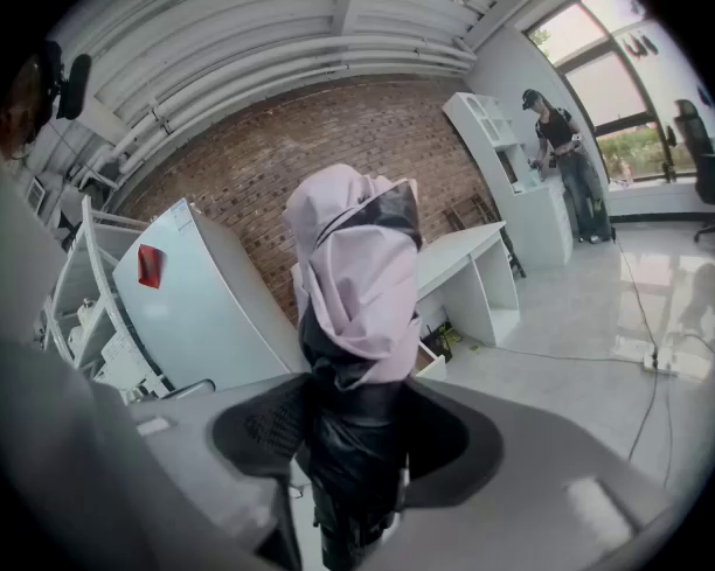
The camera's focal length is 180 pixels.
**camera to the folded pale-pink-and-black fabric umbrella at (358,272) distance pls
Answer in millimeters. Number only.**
88

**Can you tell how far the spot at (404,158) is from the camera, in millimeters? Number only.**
1260

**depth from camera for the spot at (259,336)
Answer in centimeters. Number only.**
56.7

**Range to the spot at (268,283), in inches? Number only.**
43.5

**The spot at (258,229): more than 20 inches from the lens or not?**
yes

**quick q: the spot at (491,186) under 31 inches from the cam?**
no

